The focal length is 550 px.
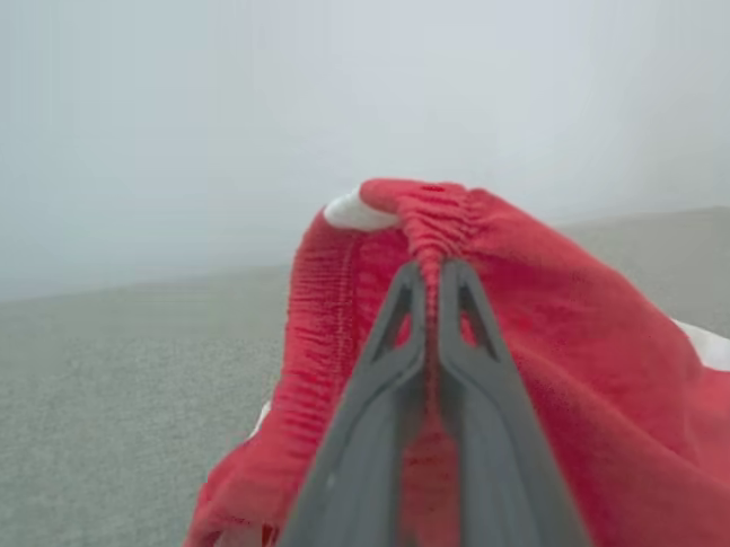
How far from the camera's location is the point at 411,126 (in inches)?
23.07

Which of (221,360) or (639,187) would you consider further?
(639,187)

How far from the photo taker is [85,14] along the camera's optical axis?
453 millimetres

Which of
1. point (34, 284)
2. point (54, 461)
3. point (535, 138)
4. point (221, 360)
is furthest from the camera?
point (535, 138)

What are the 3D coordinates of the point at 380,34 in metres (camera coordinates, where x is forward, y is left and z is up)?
(0.533, -0.017, 0.234)

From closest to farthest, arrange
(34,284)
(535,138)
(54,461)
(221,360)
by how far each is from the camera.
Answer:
(54,461) → (221,360) → (34,284) → (535,138)

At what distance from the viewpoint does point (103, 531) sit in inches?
8.54

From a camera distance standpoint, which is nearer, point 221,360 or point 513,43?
point 221,360

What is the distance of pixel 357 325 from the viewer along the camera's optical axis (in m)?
0.148

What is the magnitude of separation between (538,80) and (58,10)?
1.549ft

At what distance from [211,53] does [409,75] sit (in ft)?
0.632

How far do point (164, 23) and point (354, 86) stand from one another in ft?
0.580

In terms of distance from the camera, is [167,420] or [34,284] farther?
[34,284]

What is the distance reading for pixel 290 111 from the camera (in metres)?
0.539

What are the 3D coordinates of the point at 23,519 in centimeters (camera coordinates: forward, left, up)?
(22.0, 13.0, -9.4)

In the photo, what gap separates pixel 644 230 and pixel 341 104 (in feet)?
1.103

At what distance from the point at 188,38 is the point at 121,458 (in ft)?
1.219

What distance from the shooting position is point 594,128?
66.3 centimetres

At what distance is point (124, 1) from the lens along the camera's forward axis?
0.457 metres

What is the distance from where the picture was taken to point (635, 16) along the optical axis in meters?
0.613

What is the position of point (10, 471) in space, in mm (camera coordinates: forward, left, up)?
(239, 145, -82)

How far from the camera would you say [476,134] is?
61.6 centimetres

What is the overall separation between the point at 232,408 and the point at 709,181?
2.613 ft
